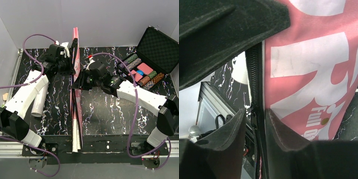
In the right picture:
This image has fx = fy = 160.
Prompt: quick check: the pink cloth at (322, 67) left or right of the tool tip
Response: Right

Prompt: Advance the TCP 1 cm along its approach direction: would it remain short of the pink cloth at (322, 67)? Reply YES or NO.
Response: YES

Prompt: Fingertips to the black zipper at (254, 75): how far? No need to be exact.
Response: 0.04 m

